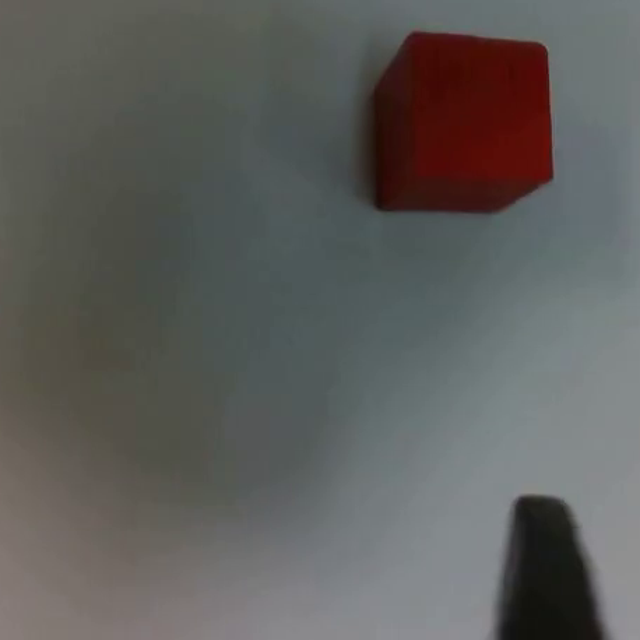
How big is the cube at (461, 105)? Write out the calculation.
Physical size ≈ 6.5 cm
Endpoints: (461, 35), (461, 211)
Size in pixels = 211 - 35 = 176 px
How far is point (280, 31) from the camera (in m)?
0.32
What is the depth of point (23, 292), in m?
0.29
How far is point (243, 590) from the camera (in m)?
0.30
